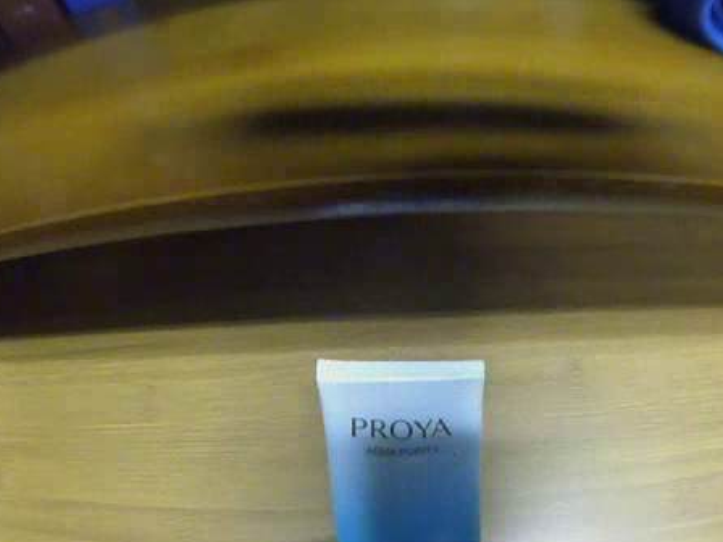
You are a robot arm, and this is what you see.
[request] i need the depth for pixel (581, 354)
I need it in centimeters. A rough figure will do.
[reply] The camera is 20 centimeters from pixel (581, 354).
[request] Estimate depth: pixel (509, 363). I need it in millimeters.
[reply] Approximately 204 millimeters.
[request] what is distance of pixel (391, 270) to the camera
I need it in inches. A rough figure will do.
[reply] 9 inches or so.
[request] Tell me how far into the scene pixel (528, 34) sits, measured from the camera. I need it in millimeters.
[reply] I'd say 141 millimeters.
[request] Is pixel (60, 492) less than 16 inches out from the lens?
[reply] yes
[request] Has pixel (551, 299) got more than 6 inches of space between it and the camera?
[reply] yes
